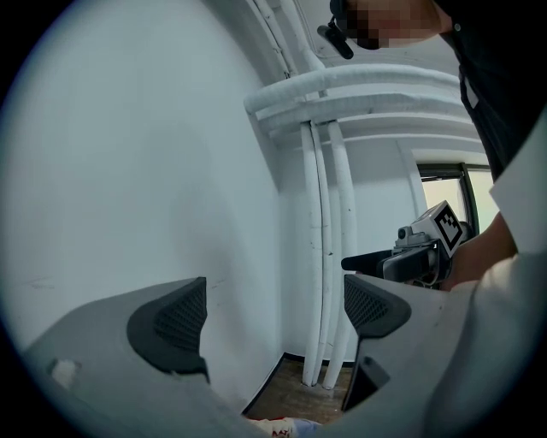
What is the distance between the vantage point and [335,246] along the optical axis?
717 mm

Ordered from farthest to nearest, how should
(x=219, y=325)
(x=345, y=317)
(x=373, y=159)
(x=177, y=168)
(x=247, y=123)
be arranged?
(x=373, y=159) > (x=247, y=123) > (x=345, y=317) > (x=219, y=325) > (x=177, y=168)

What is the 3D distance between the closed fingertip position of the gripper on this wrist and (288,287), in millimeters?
976

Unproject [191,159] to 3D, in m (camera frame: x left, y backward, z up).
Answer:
(0.288, -0.368, 0.192)

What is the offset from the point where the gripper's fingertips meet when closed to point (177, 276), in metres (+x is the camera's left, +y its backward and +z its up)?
(0.287, -0.179, -0.116)

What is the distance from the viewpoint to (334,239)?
72.8 centimetres

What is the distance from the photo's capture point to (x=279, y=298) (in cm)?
90.8

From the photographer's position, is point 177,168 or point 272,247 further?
point 272,247

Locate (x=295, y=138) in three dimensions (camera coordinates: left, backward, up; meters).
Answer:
(-0.161, -1.060, 0.709)

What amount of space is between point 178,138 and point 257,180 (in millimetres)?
493

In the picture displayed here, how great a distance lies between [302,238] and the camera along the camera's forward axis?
0.97m

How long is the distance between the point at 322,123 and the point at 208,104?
0.75 meters

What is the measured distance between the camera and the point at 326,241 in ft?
2.27

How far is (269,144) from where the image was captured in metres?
0.98

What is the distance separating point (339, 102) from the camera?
24.79 inches

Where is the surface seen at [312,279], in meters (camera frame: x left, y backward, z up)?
(-0.199, -0.681, -0.359)

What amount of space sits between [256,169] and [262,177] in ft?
0.25

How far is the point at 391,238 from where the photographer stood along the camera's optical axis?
721mm

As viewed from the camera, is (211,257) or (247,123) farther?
(247,123)

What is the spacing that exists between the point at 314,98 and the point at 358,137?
52.9cm

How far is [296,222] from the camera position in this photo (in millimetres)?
1002

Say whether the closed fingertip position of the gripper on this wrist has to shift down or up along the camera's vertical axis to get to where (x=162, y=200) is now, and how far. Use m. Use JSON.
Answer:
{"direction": "up", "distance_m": 0.096}

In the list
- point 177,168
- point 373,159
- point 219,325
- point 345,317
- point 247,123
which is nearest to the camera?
point 177,168

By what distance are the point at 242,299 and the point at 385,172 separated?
125.6cm

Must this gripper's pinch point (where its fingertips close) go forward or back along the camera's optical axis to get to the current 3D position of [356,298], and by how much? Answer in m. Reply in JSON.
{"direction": "back", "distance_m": 0.046}

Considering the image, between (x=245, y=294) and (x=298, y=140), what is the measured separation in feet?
4.06
